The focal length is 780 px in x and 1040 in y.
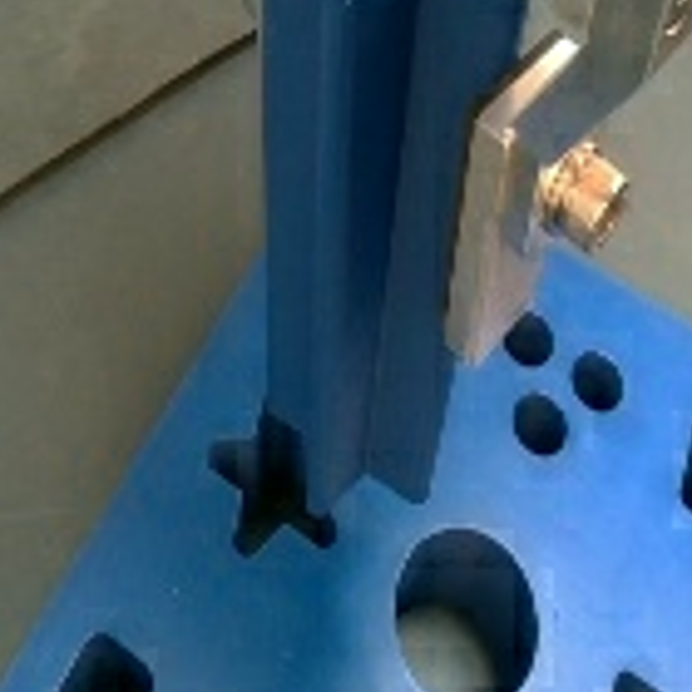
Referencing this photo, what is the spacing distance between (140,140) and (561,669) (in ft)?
0.854

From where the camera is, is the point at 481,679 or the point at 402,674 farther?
the point at 481,679

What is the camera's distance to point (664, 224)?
1.228ft

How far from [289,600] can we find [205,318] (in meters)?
0.128

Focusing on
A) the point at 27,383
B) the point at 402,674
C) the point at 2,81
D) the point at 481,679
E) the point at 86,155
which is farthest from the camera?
the point at 86,155

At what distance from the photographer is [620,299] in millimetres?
286

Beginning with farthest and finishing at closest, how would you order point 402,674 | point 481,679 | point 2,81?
point 2,81, point 481,679, point 402,674

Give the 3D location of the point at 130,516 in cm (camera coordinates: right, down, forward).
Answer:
(-6.6, 3.9, 23.5)

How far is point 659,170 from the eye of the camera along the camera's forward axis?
39.0 cm

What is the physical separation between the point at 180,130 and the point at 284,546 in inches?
7.74

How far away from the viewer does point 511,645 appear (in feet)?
0.827

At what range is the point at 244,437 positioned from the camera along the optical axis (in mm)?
249

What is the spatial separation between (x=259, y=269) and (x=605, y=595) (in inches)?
5.61

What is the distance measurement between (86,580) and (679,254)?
28.6 centimetres

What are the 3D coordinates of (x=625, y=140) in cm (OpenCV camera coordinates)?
(14.2, -7.8, 39.7)

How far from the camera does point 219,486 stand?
0.241 metres

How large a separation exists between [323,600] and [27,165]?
0.216m

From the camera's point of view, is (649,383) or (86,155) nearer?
(649,383)

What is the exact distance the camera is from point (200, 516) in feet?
0.775

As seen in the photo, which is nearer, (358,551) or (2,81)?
(358,551)

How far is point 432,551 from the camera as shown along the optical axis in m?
0.248

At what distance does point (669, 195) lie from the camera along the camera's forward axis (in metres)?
0.383

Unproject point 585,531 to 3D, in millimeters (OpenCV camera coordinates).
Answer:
(76, 44, 244)
